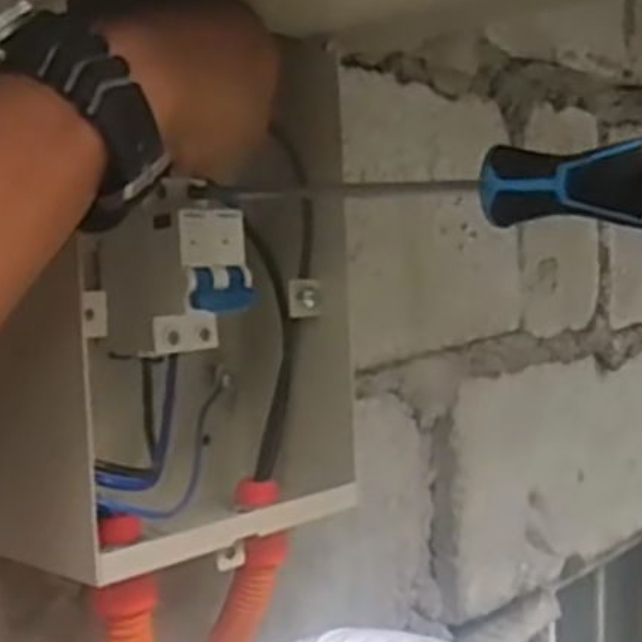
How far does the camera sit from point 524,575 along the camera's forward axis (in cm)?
76.2

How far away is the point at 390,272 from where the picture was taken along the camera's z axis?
614 millimetres

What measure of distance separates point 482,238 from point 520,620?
0.345 metres

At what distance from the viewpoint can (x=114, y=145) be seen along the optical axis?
293mm

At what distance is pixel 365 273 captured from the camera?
23.78 inches

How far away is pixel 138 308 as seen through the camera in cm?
44.6

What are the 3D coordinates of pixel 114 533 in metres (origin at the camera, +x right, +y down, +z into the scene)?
(-0.088, 0.091, 0.405)

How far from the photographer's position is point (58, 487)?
1.214ft

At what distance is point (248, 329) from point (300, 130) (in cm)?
11.6

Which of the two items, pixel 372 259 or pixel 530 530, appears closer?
pixel 372 259

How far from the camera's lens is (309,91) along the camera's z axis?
0.446m

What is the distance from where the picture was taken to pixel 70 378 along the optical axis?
36.1cm

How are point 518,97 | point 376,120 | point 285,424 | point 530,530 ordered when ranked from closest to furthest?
point 285,424 → point 376,120 → point 518,97 → point 530,530

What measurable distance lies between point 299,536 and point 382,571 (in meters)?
0.085

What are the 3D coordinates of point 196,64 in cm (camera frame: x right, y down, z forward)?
(-4.1, -8.4, 31.6)

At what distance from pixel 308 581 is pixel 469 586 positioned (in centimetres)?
17.5

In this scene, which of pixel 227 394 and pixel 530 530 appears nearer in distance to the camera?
pixel 227 394

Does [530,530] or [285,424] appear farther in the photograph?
[530,530]

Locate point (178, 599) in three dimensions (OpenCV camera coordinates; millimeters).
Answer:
(-77, 150, 509)

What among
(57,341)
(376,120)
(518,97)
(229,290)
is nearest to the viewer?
(57,341)

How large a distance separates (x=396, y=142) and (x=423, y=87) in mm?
50

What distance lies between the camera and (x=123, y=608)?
40.3 centimetres

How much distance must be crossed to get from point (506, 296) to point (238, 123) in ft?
1.342
